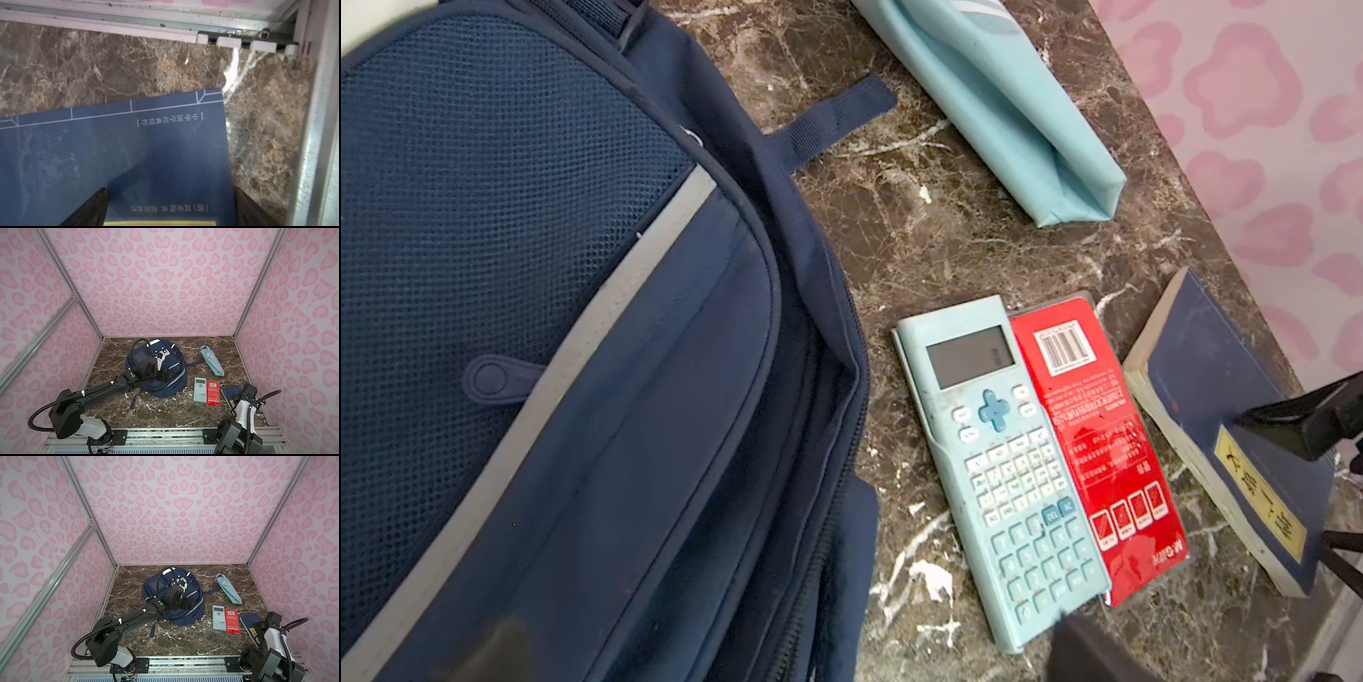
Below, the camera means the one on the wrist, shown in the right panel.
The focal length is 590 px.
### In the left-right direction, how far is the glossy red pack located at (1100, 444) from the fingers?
19.7 cm right

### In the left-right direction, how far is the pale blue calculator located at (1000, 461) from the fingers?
11.8 cm right

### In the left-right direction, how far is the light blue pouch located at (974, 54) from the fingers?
11.8 cm right

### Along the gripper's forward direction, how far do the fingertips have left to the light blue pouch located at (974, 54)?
31.5 cm

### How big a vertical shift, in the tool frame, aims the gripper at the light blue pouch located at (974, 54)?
6.1 cm up

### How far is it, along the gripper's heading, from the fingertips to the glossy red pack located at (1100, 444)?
22.2 cm

